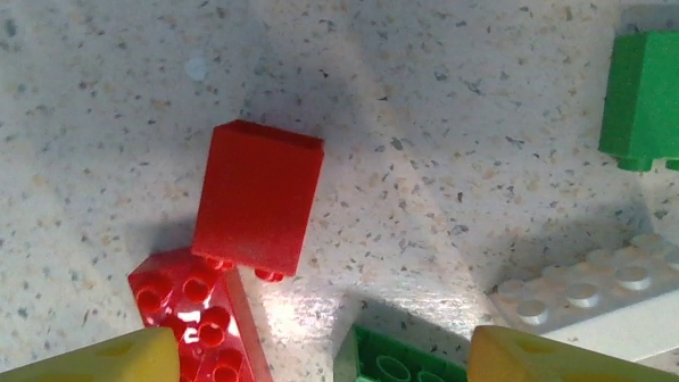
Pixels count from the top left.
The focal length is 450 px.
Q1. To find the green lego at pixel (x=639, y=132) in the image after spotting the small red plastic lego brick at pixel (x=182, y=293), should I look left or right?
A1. Right.

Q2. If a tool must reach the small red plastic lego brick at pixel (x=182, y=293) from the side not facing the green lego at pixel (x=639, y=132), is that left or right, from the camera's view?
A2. Left.

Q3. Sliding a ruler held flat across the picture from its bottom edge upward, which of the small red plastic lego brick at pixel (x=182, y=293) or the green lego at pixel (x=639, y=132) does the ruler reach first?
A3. The small red plastic lego brick.

